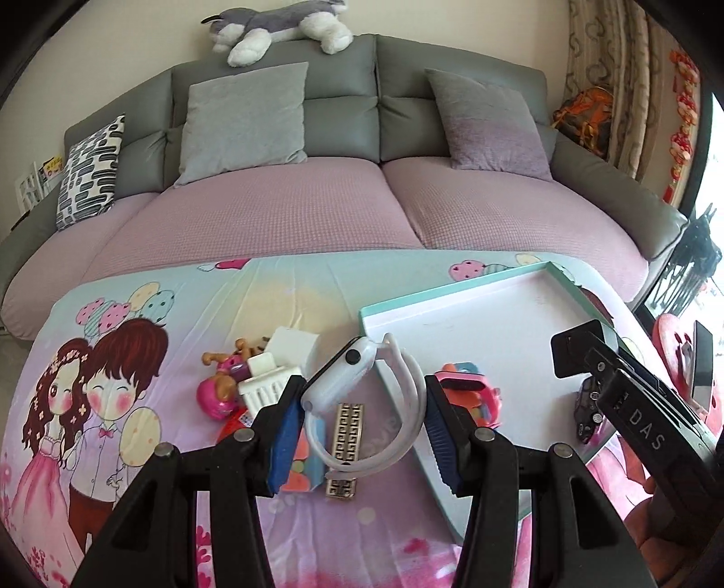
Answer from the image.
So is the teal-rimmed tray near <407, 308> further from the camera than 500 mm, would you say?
No.
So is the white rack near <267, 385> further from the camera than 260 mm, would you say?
No.
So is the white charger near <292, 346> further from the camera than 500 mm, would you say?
No.
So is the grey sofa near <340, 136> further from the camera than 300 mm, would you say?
Yes.
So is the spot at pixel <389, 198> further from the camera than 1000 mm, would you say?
No.
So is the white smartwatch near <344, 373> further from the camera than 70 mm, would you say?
Yes.
